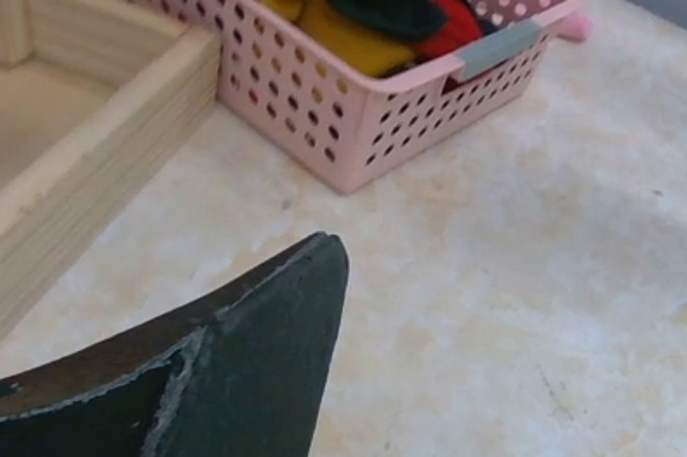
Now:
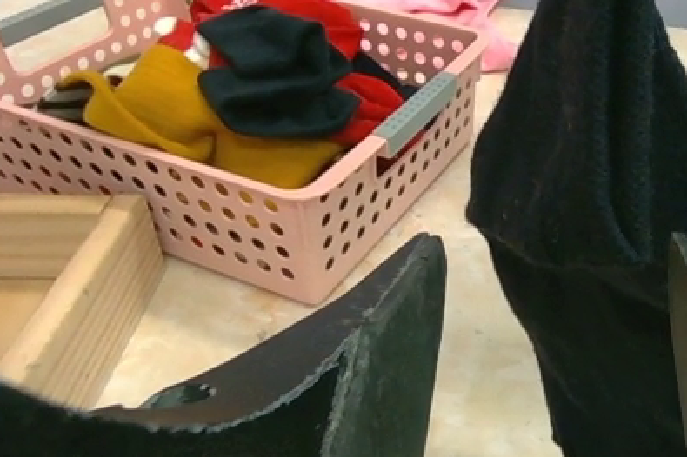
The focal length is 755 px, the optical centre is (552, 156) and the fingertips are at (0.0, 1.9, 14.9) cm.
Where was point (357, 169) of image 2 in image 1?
[429, 81]
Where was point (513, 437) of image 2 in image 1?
[494, 376]
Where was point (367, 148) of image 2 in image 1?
[445, 65]
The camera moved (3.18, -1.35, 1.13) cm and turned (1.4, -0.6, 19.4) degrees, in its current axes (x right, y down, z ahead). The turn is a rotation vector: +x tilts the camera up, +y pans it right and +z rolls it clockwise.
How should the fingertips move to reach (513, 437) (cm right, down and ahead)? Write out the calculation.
Same point in image 1: (494, 376)
Lens distortion: small
With the camera's turn undone = (494, 376) rotated by (-1.4, 0.6, -19.4) degrees = (581, 401)
Disparity in x = 581 − 513 = 68 px
Pixels from centre = 581 − 552 = 29 px
Depth = (focal length × move right − pixels from centre × move ahead) / disparity = (755 × 3.18 − 29 × 1.13) / 68 = (2400.9 − 32.77) / 68 = 2368.13 / 68 = 34.8 cm
Right of the camera = (x − centre x) × depth / focal length = (513 − 552) × 34.8 / 755 = -1.8 cm
Down from the camera = (y − centre y) × depth / focal length = (437 − 156) × 34.8 / 755 = 13.0 cm
Offset = (right, down, depth) − fingertips = (-1.8, 13.0, 34.8) − (0.0, 1.9, 14.9) = (-1.8, 11.1, 19.9) cm
Between the fingers? no
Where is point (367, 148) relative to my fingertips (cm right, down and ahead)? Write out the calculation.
Same point in image 1: (445, 65)
Lens distortion: small
With the camera's turn undone = (445, 65) rotated by (-1.4, 0.6, -19.4) degrees = (432, 123)
Disparity in x = 432 − 367 = 65 px
Pixels from centre = 432 − 552 = -120 px
Depth = (focal length × move right − pixels from centre × move ahead) / disparity = (755 × 3.18 − (-120) × 1.13) / 65 = (2400.9 − (-135.6)) / 65 = 2536.5 / 65 = 39.0 cm
Right of the camera = (x − centre x) × depth / focal length = (367 − 552) × 39.0 / 755 = -9.6 cm
Down from the camera = (y − centre y) × depth / focal length = (148 − 156) × 39.0 / 755 = -0.4 cm
Offset = (right, down, depth) − fingertips = (-9.6, -0.4, 39.0) − (0.0, 1.9, 14.9) = (-9.6, -2.3, 24.1) cm
Between the fingers? no
